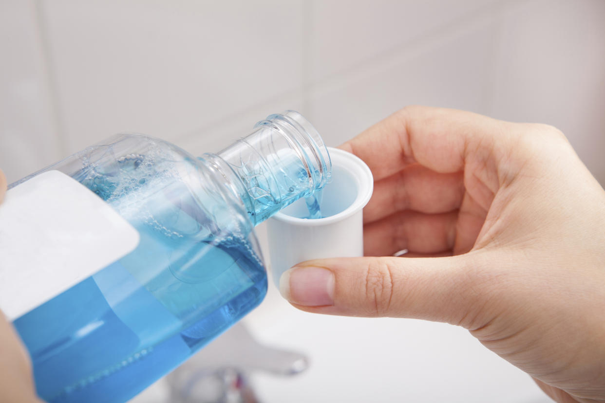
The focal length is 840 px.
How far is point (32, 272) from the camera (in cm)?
21.7
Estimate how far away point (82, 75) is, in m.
0.272
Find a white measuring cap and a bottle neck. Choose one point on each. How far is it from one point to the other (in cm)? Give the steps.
White measuring cap: at (327, 228), depth ≈ 26.2 cm
Bottle neck: at (274, 165), depth ≈ 26.7 cm
Offset in the image plane ≈ 2.6 cm
Depth offset = 26.7 − 26.2 = 0.5 cm
Total distance = √(offset in the image plane² + depth offset²) = √(2.6² + 0.5²) = 2.6 cm
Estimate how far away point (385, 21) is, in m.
0.352
